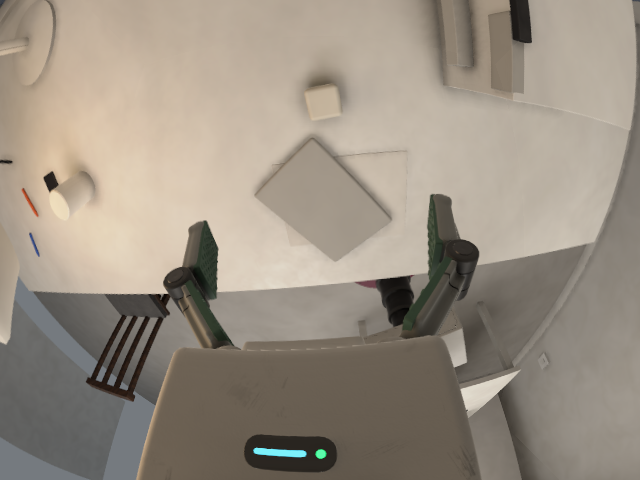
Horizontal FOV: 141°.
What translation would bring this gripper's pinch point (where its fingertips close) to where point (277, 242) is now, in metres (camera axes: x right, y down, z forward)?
(-0.102, 0.017, 0.468)

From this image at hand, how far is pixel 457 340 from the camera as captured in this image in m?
0.708

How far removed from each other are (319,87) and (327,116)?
0.171 feet

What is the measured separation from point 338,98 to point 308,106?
0.052 meters

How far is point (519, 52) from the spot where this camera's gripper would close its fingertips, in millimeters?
325

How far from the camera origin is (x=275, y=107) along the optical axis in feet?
1.450

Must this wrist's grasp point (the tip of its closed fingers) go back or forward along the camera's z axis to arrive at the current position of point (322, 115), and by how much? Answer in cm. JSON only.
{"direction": "forward", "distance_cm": 24.2}

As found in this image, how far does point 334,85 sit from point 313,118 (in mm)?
67

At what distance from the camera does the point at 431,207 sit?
139 mm

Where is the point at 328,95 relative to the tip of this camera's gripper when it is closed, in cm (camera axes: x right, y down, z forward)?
(1.6, -22.5, 22.2)

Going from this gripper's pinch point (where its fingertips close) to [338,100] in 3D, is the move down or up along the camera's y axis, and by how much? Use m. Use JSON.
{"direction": "up", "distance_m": 0.219}

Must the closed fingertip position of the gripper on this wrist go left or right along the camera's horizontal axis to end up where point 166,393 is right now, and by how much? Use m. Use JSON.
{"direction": "left", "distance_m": 0.038}

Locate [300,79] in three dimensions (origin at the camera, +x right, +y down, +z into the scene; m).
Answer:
(-0.036, -0.293, 0.411)

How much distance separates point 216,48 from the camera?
0.365m

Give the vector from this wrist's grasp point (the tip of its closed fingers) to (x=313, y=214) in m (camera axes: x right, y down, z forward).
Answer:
(-0.012, -0.045, 0.405)

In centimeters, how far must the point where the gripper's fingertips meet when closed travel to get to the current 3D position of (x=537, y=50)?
35.6

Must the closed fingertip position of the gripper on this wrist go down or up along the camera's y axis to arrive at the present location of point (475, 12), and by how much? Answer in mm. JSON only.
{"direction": "up", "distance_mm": 314}

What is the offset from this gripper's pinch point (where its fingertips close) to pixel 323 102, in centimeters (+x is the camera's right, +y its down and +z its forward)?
(0.8, -21.5, 22.9)

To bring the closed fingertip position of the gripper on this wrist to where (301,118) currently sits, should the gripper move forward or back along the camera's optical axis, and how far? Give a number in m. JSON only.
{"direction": "forward", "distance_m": 0.298}

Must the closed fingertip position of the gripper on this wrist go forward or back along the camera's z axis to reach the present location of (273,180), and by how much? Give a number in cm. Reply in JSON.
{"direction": "forward", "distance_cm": 35.8}
